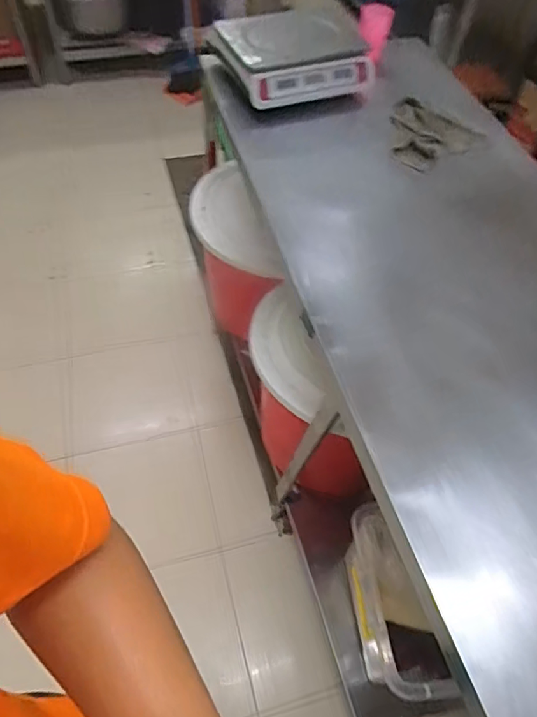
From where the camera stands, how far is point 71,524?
264 mm

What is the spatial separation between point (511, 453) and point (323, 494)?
576 mm

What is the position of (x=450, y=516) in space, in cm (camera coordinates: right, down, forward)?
(33.8, 29.3, 90.1)

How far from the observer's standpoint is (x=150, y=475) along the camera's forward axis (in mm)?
1567

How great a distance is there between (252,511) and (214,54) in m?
1.326

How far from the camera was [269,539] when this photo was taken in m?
1.406

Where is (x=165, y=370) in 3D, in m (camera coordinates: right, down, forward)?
(-0.361, 0.042, 1.703)

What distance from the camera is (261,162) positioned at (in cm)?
111.9

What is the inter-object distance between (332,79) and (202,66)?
0.439 meters

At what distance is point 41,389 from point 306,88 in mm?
1334

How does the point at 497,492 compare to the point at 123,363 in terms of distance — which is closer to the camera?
the point at 497,492

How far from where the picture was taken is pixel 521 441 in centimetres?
86.3

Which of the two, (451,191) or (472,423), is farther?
(451,191)

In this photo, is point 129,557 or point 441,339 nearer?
point 129,557

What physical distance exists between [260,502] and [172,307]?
797 millimetres

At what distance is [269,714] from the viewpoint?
1176 mm

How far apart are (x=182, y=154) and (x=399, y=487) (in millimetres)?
2268

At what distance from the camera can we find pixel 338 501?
4.329 feet

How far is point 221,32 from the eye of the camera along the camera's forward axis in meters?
1.221

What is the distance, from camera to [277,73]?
3.770 feet

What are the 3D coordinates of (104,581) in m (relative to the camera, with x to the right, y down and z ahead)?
(-0.102, 0.138, 0.297)

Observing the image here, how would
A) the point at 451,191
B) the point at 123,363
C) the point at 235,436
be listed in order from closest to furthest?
the point at 451,191 < the point at 235,436 < the point at 123,363

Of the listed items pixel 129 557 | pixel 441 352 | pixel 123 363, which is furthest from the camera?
pixel 123 363
